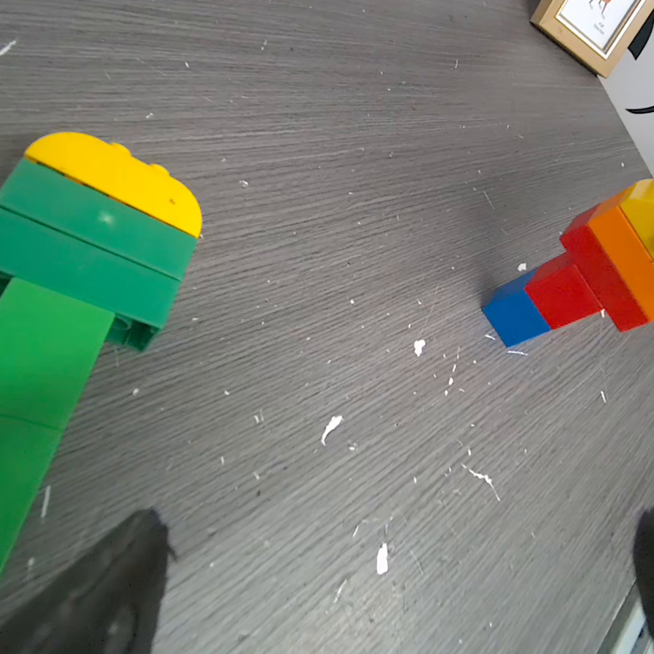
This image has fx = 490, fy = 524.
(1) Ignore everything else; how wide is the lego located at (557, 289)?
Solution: 34 mm
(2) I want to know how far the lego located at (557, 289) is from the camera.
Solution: 296 mm
